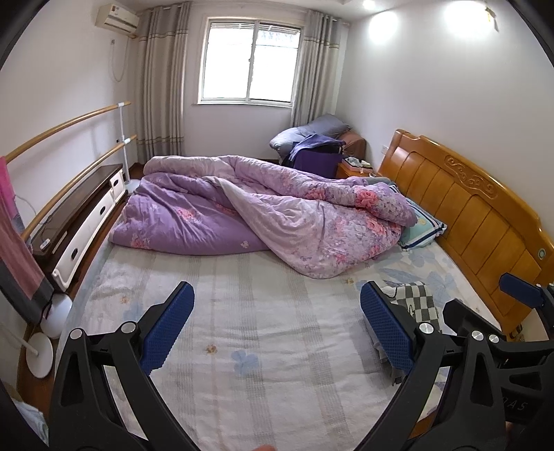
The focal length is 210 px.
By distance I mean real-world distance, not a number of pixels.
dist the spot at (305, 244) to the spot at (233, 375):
62 cm
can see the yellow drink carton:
nope
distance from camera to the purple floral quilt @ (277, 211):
99 cm
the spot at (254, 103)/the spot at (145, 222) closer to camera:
the spot at (145, 222)
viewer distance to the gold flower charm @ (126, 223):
not in view
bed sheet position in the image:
(263, 312)
